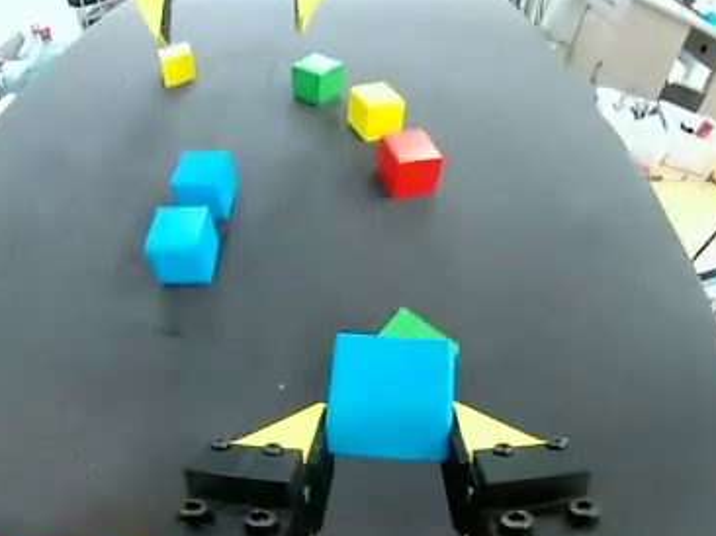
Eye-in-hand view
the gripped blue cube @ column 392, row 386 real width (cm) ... 3
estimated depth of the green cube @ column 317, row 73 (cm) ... 30
